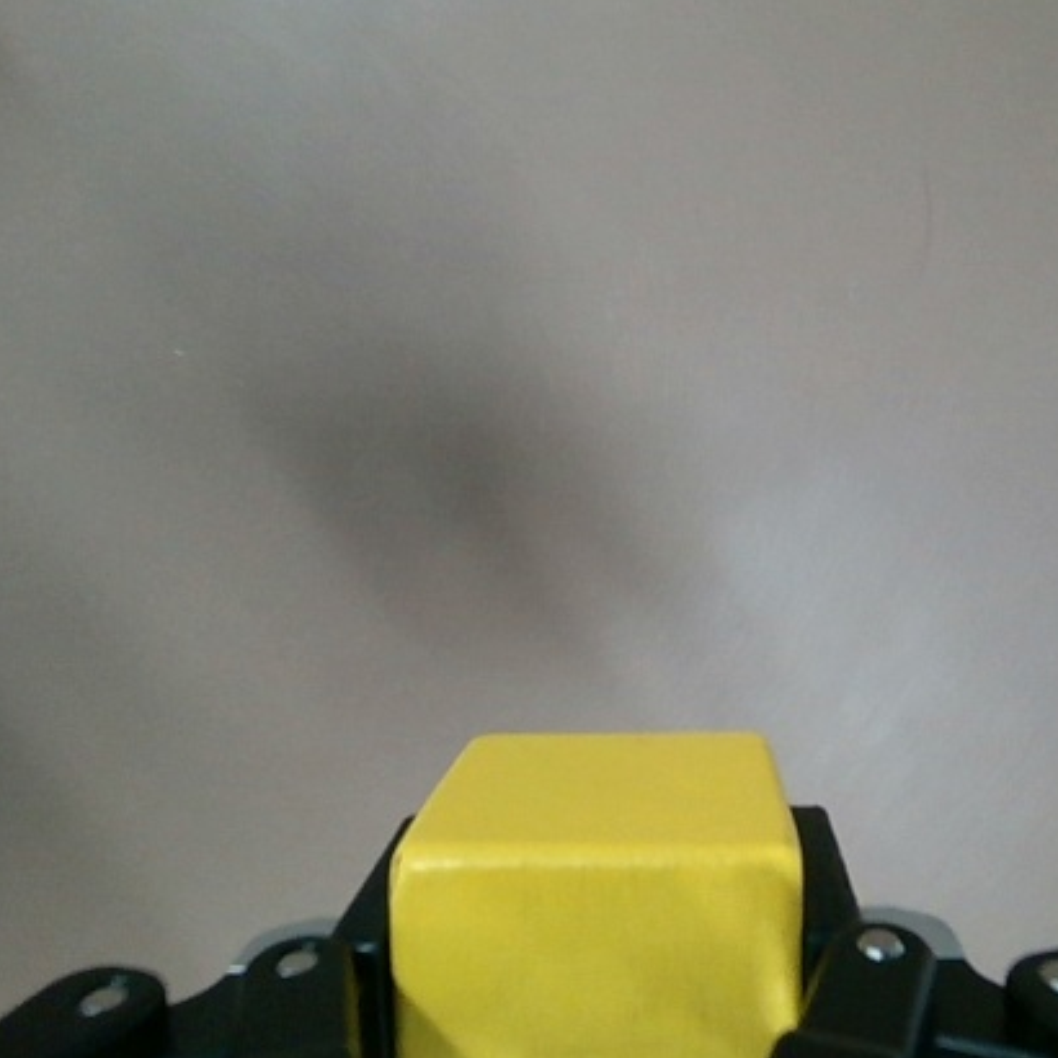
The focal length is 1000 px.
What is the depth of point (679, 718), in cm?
33.7
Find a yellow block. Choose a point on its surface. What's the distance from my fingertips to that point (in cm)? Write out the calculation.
Where the fingertips would meet: at (614, 857), depth: about 16.4 cm
Yellow block: at (597, 888), depth: about 12.1 cm
Ahead = object depth - fingertip depth = 12.1 - 16.4 = -4.3 cm
Right of the fingertips: about 0.1 cm
Down from the fingertips: about -1.2 cm
Straight-line distance = sqrt(ahead^2 + right^2 + down^2) = sqrt((-4.3)^2 + 0.1^2 + (-1.2)^2) = 4.5 cm
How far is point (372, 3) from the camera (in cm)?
33.2
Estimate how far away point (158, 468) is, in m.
0.33
